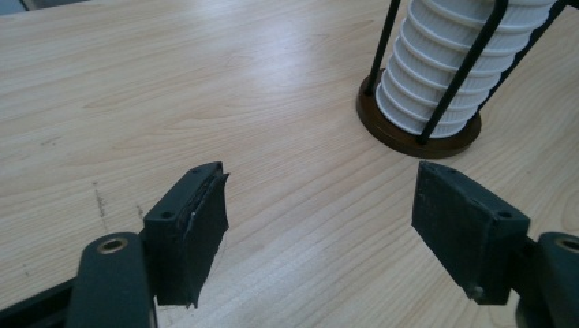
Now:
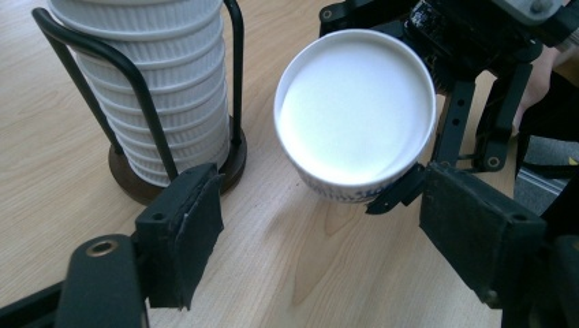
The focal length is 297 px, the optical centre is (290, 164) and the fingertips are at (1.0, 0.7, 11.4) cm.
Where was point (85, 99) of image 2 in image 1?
[382, 30]
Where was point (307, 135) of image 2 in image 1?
out of view
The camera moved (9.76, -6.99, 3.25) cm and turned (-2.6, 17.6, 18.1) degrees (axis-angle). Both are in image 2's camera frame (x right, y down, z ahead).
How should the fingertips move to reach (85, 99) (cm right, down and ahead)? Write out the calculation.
Match in image 1: (382, 30)
Lens distortion: small
Corrected for the turn = (382, 30) rotated by (2.6, -17.6, -18.1) degrees = (243, 9)
Disparity in x = 243 - 85 = 158 px
Pixels from centre = 243 - 290 = -47 px
Depth = (focal length * move right - pixels from centre * move ahead) / disparity = (297 * 9.76 - (-47) * 3.25) / 158 = (2898.72 - (-152.75)) / 158 = 3051.47 / 158 = 19.3 cm
Right of the camera = (x - centre x) * depth / focal length = (85 - 290) * 19.3 / 297 = -13.3 cm
Down from the camera = (y - centre y) * depth / focal length = (99 - 164) * 19.3 / 297 = -4.2 cm
Offset = (right, down, depth) - fingertips = (-13.3, -4.2, 19.3) - (1.0, 0.7, 11.4) = (-14.3, -4.9, 7.9) cm
Between the fingers? no
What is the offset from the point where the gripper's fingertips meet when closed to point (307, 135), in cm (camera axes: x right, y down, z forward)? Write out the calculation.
Match in image 1: out of view, so can't triangulate
Estimated depth ≈ 11.9 cm
Right of the camera = (x - centre x) * depth / focal length = (307 - 290) * 11.9 / 297 = 0.7 cm
Down from the camera = (y - centre y) * depth / focal length = (135 - 164) * 11.9 / 297 = -1.2 cm
Offset = (right, down, depth) - fingertips = (0.7, -1.2, 11.9) - (1.0, 0.7, 11.4) = (-0.3, -1.9, 0.5) cm
Between the fingers? maybe
